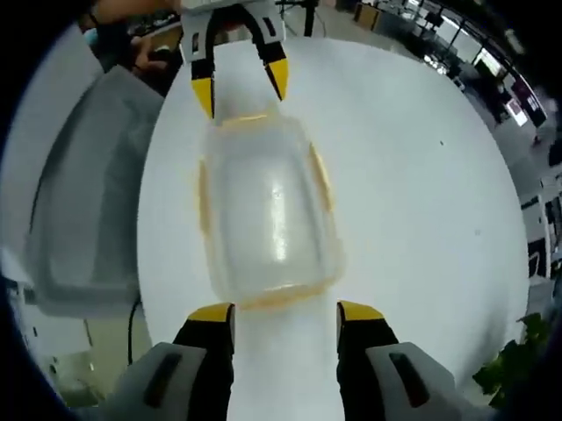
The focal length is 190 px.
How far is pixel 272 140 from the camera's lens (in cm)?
25.3

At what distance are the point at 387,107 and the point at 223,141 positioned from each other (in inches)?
12.90

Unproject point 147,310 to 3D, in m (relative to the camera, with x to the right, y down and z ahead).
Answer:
(-0.187, 0.132, 0.180)

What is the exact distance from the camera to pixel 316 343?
0.178 meters

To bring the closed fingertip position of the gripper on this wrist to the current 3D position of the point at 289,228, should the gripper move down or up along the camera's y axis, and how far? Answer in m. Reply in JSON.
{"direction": "up", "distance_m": 0.040}

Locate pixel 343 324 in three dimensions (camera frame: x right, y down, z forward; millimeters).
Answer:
(29, 53, 76)

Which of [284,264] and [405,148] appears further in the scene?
[405,148]

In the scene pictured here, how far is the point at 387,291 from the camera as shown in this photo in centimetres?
19.6

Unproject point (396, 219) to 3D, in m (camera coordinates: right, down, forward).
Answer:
(0.156, 0.006, 0.223)

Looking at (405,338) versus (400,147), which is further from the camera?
(400,147)

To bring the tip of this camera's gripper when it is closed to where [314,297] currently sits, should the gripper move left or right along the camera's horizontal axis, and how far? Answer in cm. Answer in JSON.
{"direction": "right", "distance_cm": 2.4}

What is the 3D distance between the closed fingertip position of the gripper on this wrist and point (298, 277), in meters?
0.076

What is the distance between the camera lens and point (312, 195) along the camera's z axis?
0.754ft

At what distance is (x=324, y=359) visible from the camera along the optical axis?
0.171 metres

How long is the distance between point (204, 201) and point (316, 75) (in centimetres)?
34.1

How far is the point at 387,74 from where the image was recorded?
0.346m

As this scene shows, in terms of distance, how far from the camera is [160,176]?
236mm

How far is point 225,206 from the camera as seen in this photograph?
224mm

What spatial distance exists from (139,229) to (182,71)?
0.429 meters

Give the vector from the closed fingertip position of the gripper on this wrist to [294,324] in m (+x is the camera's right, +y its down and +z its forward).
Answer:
(0.001, 0.070, 0.058)

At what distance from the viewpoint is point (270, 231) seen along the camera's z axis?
0.216 metres

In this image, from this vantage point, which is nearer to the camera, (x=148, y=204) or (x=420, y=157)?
(x=148, y=204)

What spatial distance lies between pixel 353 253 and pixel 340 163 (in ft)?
0.404

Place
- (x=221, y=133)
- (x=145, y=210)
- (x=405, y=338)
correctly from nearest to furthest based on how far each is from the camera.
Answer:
(x=405, y=338) → (x=145, y=210) → (x=221, y=133)

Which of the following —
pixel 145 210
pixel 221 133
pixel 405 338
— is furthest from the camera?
pixel 221 133

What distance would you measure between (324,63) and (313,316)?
1.677ft

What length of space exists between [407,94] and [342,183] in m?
0.369
